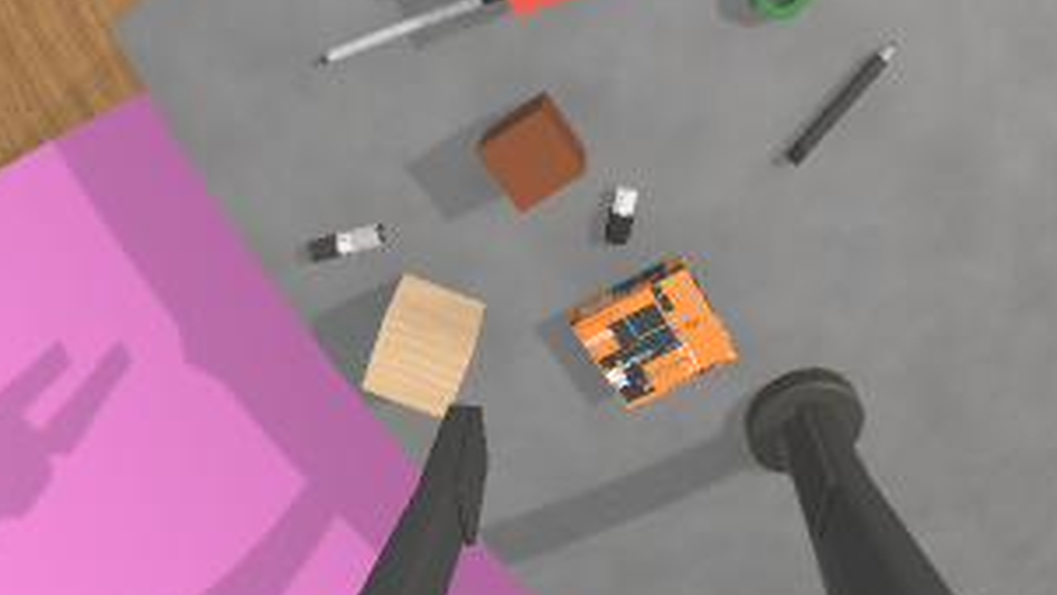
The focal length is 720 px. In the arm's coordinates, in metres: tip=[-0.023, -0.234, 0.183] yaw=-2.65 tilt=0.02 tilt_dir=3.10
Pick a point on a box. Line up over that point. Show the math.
Box: at (652, 330)
Spot straight below the gripper: (606, 129)
Error right in the image ≈ 0.029 m
Error up in the image ≈ -0.124 m
Image right, in the arm's axes = (cos(yaw), sin(yaw)) = (cos(-2.65), sin(-2.65)) = (-0.882, -0.472)
Image up, in the arm's axes = (-sin(yaw), cos(yaw)) = (0.472, -0.882)
Move = error right × image right + error up × image up = 0.029 × (-0.882, -0.472) + (-0.124) × (0.472, -0.882) = (-0.084, 0.096) m
Goal = tip + move = (-0.023, -0.234) + (-0.084, 0.096) = (-0.107, -0.138) m
Distance to move = √((-0.084)² + 0.096²) = 0.128 m
Lined up to begin with (within 0.02 m)? 0.128 ≥ 0.02, so no
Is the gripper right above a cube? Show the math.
Cube: at (533, 152)
Spot straight below the gripper: (606, 129)
Error right in the image ≈ -0.041 m
Error up in the image ≈ 0.000 m
Image right, in the arm's axes = (cos(yaw), sin(yaw)) = (cos(-2.65), sin(-2.65)) = (-0.882, -0.472)
Image up, in the arm's axes = (-sin(yaw), cos(yaw)) = (0.472, -0.882)
Move = error right × image right + error up × image up = -0.041 × (-0.882, -0.472) + 0.000 × (0.472, -0.882) = (0.036, 0.019) m
Goal = tip + move = (-0.023, -0.234) + (0.036, 0.019) = (0.013, -0.215) m
Distance to move = √(0.036² + 0.019²) = 0.041 m
Lined up (within 0.02 m)? 0.041 ≥ 0.02, so no
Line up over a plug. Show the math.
Plug: at (621, 215)
Spot straight below the gripper: (606, 129)
Error right in the image ≈ 0.008 m
Error up in the image ≈ -0.050 m
Image right, in the arm's axes = (cos(yaw), sin(yaw)) = (cos(-2.65), sin(-2.65)) = (-0.882, -0.472)
Image up, in the arm's axes = (-sin(yaw), cos(yaw)) = (0.472, -0.882)
Move = error right × image right + error up × image up = 0.008 × (-0.882, -0.472) + (-0.050) × (0.472, -0.882) = (-0.031, 0.040) m
Goal = tip + move = (-0.023, -0.234) + (-0.031, 0.040) = (-0.054, -0.194) m
Distance to move = √((-0.031)² + 0.040²) = 0.051 m
Lined up to begin with (within 0.02 m)? 0.051 ≥ 0.02, so no
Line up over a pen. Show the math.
Pen: at (411, 26)
Spot straight below the gripper: (606, 129)
Error right in the image ≈ -0.111 m
Error up in the image ≈ 0.066 m
Image right, in the arm's axes = (cos(yaw), sin(yaw)) = (cos(-2.65), sin(-2.65)) = (-0.882, -0.472)
Image up, in the arm's axes = (-sin(yaw), cos(yaw)) = (0.472, -0.882)
Move = error right × image right + error up × image up = -0.111 × (-0.882, -0.472) + 0.066 × (0.472, -0.882) = (0.129, -0.006) m
Goal = tip + move = (-0.023, -0.234) + (0.129, -0.006) = (0.106, -0.240) m
Distance to move = √(0.129² + (-0.006)²) = 0.129 m
Lined up to begin with (within 0.02 m)? 0.129 ≥ 0.02, so no
